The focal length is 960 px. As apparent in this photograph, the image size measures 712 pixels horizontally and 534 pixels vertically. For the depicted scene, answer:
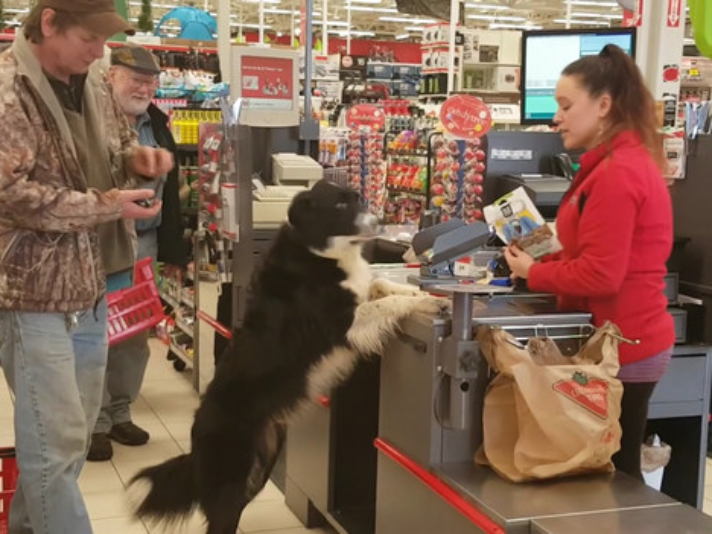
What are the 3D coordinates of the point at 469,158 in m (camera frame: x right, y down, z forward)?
(0.49, -0.47, 4.14)

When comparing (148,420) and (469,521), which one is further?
(148,420)

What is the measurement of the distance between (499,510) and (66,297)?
122cm

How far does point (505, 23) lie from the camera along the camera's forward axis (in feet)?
94.8

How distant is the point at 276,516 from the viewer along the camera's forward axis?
3867 mm

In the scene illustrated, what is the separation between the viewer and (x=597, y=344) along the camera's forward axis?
2.41 meters

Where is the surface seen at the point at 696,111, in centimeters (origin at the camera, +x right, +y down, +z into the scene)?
(157, -71, 440)

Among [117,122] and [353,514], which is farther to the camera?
[353,514]

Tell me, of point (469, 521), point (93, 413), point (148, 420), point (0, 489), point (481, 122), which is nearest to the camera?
point (469, 521)

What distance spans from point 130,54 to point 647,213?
9.67ft

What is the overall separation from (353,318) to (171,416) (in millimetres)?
2584

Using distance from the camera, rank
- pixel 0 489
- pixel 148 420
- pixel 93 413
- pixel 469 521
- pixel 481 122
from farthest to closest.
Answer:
pixel 148 420 → pixel 481 122 → pixel 0 489 → pixel 93 413 → pixel 469 521

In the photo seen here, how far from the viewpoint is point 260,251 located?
4635 mm

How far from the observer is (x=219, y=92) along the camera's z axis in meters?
6.45

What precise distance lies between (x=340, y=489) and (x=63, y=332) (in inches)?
52.7

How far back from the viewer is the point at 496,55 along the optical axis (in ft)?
39.4

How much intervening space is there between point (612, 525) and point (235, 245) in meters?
2.93

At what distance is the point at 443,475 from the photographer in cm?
247

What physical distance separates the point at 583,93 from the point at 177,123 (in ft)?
14.6

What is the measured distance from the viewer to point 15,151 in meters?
2.37

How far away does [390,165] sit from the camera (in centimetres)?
590

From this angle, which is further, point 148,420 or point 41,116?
point 148,420

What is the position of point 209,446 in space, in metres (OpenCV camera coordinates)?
(-0.44, 0.54, 2.90)
